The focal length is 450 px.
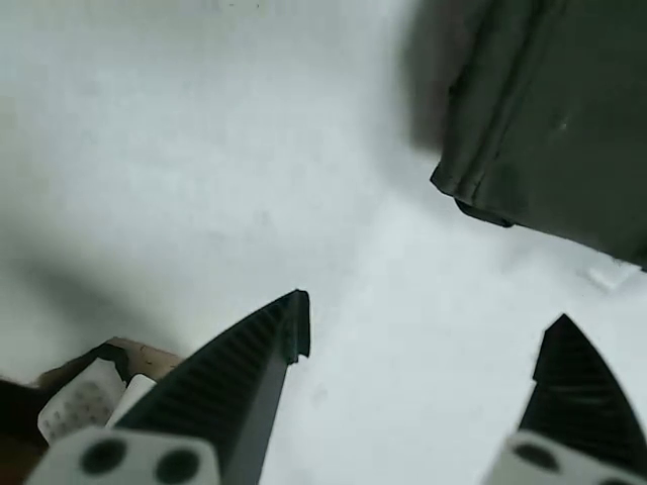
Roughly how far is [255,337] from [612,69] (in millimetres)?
135

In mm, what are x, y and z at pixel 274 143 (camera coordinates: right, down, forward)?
(-26, -43, 198)

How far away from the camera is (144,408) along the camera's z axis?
0.285ft

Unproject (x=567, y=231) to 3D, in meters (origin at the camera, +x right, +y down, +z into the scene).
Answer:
(0.089, -0.004, 0.174)

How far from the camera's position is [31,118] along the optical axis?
197mm

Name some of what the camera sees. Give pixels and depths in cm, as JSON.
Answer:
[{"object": "dark shirt", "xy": [546, 121], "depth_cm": 15.0}]

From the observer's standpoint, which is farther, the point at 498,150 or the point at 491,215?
the point at 491,215

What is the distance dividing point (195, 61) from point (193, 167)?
4.4 centimetres

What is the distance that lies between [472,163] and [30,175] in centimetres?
19.2

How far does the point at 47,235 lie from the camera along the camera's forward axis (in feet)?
0.72

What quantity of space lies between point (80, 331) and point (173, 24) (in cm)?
16.5

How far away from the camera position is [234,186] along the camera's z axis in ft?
0.68

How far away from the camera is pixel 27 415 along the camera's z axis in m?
0.27

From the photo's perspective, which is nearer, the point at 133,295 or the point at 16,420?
the point at 133,295

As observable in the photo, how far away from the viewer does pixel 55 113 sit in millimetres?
195

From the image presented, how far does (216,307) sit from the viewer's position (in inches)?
9.27

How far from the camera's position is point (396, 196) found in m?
0.21
